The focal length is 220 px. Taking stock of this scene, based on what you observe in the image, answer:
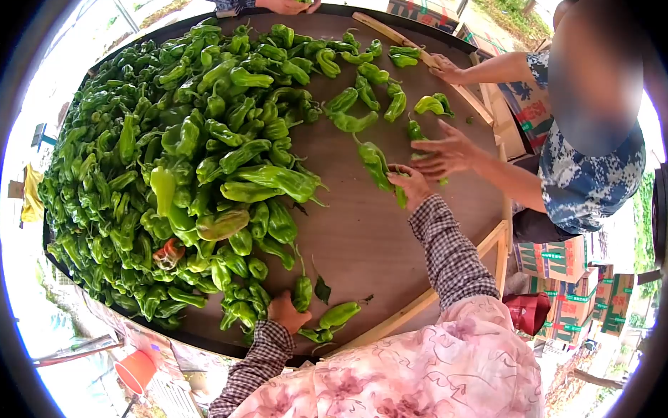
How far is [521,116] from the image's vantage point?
765mm

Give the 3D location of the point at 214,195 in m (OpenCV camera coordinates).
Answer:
(-0.257, -0.030, 0.424)

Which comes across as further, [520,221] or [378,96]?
[520,221]

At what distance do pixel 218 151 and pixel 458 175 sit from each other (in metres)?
0.56

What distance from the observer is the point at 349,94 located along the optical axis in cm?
50.0

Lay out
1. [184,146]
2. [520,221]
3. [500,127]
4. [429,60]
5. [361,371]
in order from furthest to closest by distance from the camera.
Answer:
[500,127]
[520,221]
[429,60]
[184,146]
[361,371]

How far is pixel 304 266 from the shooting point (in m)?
0.48

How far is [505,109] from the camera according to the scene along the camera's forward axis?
2.632 ft

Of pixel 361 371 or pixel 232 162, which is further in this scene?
pixel 232 162

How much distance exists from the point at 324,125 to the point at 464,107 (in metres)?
0.49

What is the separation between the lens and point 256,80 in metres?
0.42

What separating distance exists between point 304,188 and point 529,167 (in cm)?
99.1

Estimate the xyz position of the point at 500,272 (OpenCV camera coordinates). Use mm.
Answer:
(515, 191, 514)

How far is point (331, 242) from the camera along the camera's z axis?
0.51 m

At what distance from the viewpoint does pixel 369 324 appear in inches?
19.30

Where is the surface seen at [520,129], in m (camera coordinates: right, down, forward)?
(0.991, -0.437, 0.796)

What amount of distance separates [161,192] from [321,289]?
40.7 centimetres

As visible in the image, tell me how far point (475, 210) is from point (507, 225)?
0.458 ft

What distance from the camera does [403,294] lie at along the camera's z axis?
508 mm

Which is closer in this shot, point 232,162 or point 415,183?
point 232,162

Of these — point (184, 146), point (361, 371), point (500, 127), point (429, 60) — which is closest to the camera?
point (361, 371)

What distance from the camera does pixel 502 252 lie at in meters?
0.52

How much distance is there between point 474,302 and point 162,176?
569 mm
